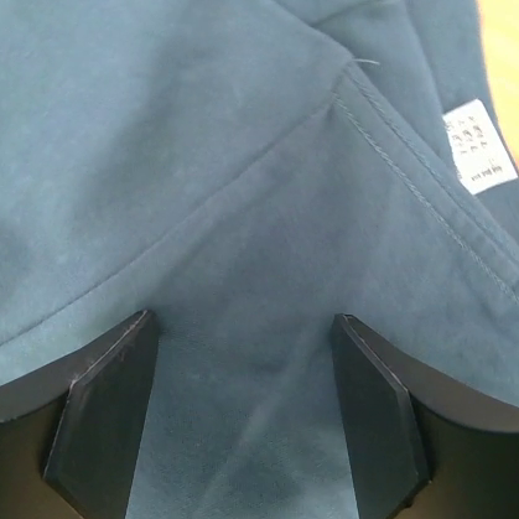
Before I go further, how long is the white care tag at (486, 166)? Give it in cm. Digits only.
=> 2.7
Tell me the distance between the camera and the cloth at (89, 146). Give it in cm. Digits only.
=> 14.3
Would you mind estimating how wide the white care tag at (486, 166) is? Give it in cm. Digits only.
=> 1.5
